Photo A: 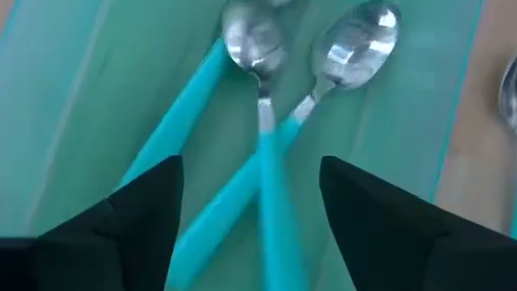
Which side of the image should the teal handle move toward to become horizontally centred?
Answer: Right.
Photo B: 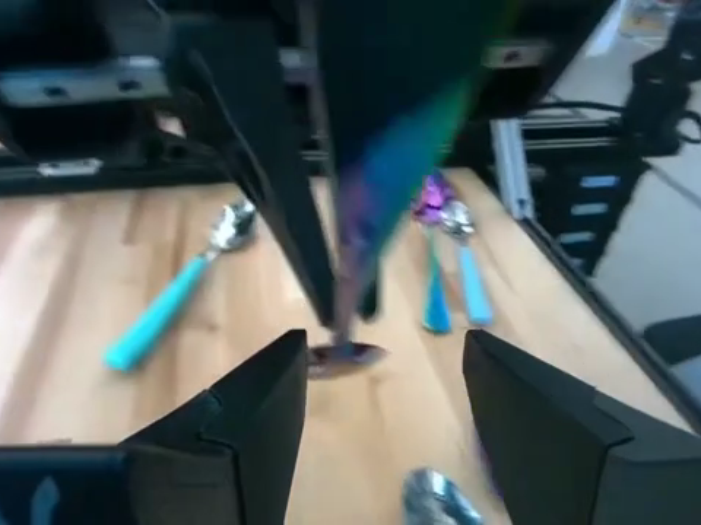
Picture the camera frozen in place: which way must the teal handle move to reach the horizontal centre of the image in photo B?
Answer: Right.
